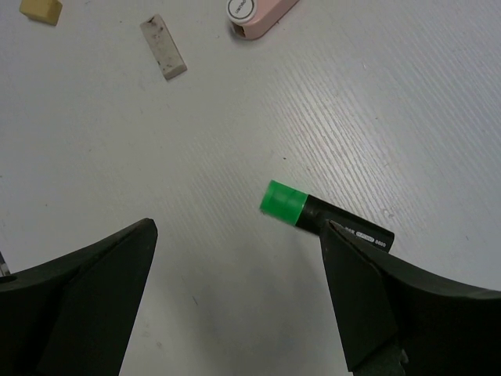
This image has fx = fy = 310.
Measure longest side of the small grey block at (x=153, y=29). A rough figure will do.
6cm.
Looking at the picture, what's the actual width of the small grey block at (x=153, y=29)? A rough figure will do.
2cm.
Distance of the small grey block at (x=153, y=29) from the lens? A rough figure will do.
27cm.
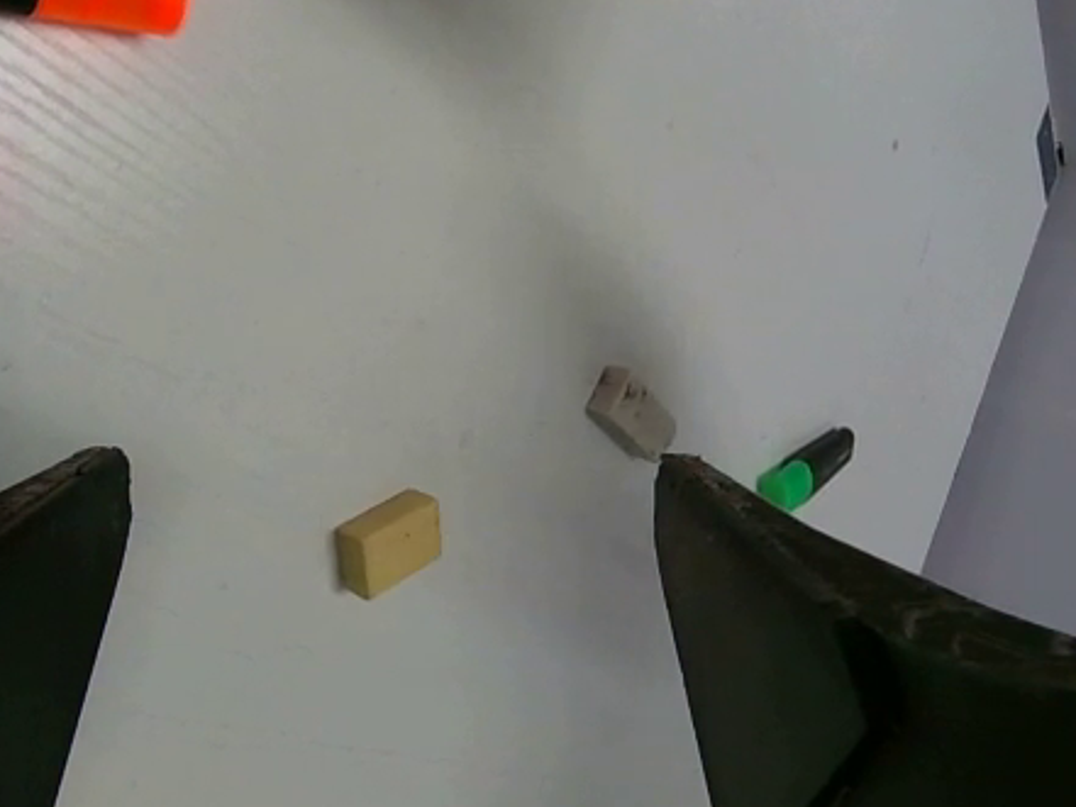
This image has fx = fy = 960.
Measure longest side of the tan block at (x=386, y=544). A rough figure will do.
4cm.
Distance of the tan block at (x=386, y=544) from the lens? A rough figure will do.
29cm.
